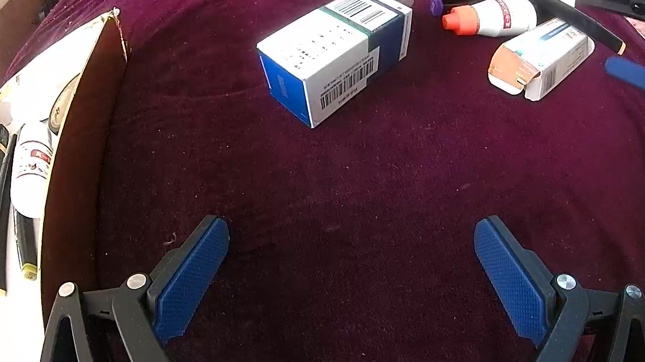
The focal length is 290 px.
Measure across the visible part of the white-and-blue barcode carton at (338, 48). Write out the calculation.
Actual span ≈ 4.7 cm
Endpoints: (310, 11), (367, 84)
Span in pixels = √((367 - 310)² + (84 - 11)²) = 93 px
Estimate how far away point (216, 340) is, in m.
0.084
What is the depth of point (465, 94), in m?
0.150
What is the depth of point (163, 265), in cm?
7.1
